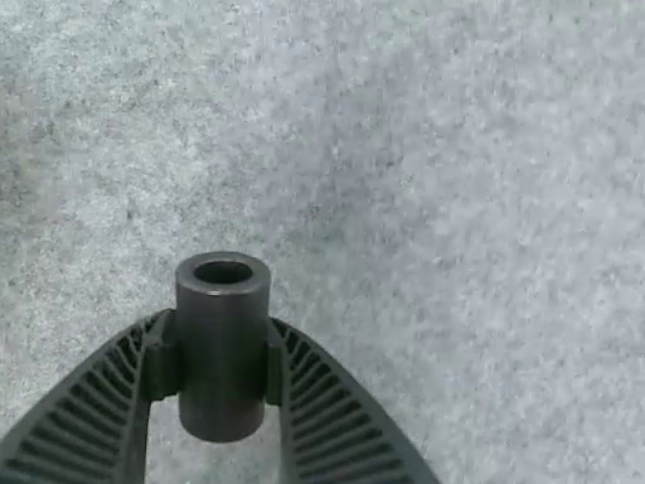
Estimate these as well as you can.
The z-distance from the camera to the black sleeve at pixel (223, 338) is 4.5 in.
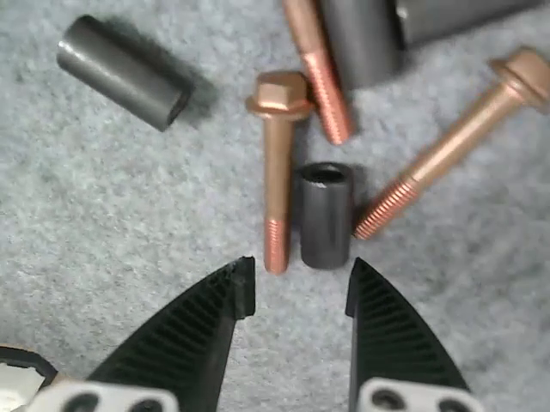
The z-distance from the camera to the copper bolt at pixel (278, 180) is 5.0 in.
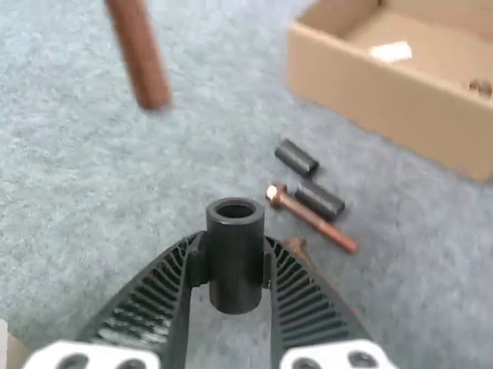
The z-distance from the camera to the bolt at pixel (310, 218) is 9.9 in.
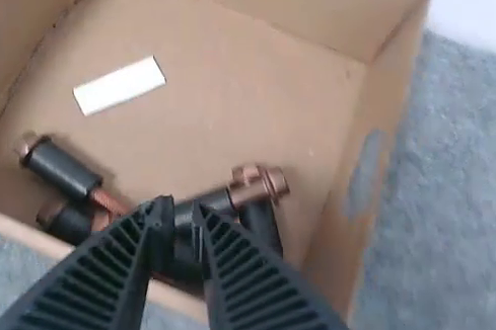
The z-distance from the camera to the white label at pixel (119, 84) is 10.5 in.
